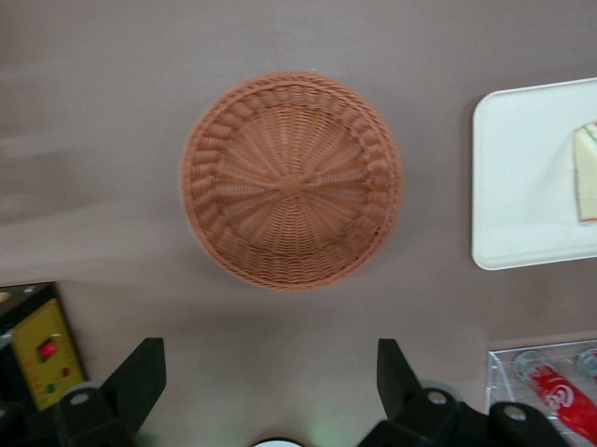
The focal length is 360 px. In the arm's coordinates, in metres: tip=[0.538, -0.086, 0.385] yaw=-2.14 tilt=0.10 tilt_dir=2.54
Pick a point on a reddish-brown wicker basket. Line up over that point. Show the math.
Reddish-brown wicker basket: at (291, 171)
Where the gripper would land: (291, 195)
Offset right in the picture ≈ 0.000 m
Offset up in the picture ≈ 0.034 m
Picture right, in the arm's axes = (cos(yaw), sin(yaw)) = (cos(-2.14), sin(-2.14)) = (-0.539, -0.842)
Picture up, in the arm's axes = (-sin(yaw), cos(yaw)) = (0.842, -0.539)
Move = offset right * picture right + offset up * picture up = 0.000 * (-0.539, -0.842) + 0.034 * (0.842, -0.539) = (0.029, -0.018) m
New position = tip + move = (0.538, -0.086) + (0.029, -0.018) = (0.567, -0.104) m
Length of the move = sqrt(0.029^2 + (-0.018)^2) = 0.034 m
Lined up before the move (within 0.02 m)? 0.034 >= 0.02, so no
